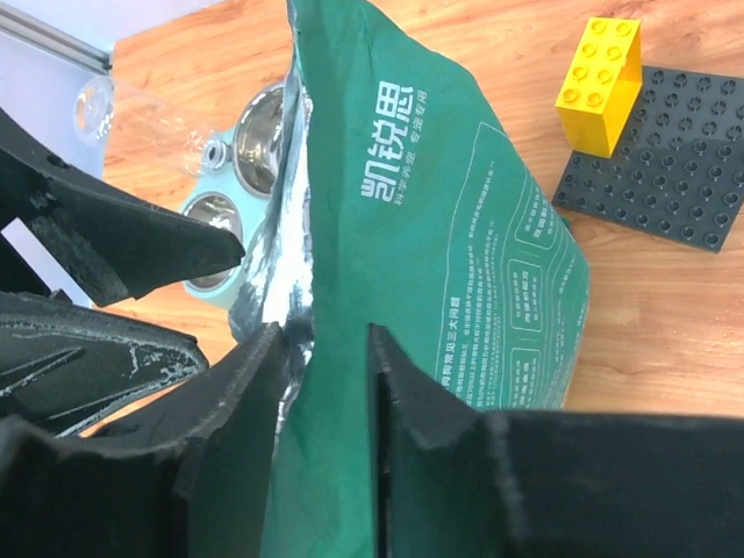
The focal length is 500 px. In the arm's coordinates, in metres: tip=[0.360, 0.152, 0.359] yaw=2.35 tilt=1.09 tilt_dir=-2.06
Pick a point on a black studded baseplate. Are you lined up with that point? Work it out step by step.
Black studded baseplate: pixel (670, 186)
Spot straight below the gripper: (318, 336)
Offset right in the image ≈ 0.111 m
Offset up in the image ≈ 0.118 m
Image right, in the arm's axes = (cos(yaw), sin(yaw)) = (cos(2.35), sin(2.35)) = (-0.703, 0.711)
Image up, in the arm's axes = (-sin(yaw), cos(yaw)) = (-0.711, -0.703)
Move = offset right × image right + offset up × image up = 0.111 × (-0.703, 0.711) + 0.118 × (-0.711, -0.703) = (-0.162, -0.004) m
Target = tip + move = (0.360, 0.152) + (-0.162, -0.004) = (0.198, 0.148) m
Distance to move = √((-0.162)² + (-0.004)²) = 0.162 m
Lined up (within 0.02 m)? 0.162 ≥ 0.02, so no
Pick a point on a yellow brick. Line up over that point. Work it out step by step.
Yellow brick: pixel (601, 86)
Spot straight below the gripper: (318, 336)
Offset right in the image ≈ 0.073 m
Offset up in the image ≈ 0.167 m
Image right, in the arm's axes = (cos(yaw), sin(yaw)) = (cos(2.35), sin(2.35)) = (-0.703, 0.711)
Image up, in the arm's axes = (-sin(yaw), cos(yaw)) = (-0.711, -0.703)
Move = offset right × image right + offset up × image up = 0.073 × (-0.703, 0.711) + 0.167 × (-0.711, -0.703) = (-0.170, -0.065) m
Target = tip + move = (0.360, 0.152) + (-0.170, -0.065) = (0.190, 0.087) m
Distance to move = √((-0.170)² + (-0.065)²) = 0.182 m
Lined up already (within 0.02 m)? 0.182 ≥ 0.02, so no
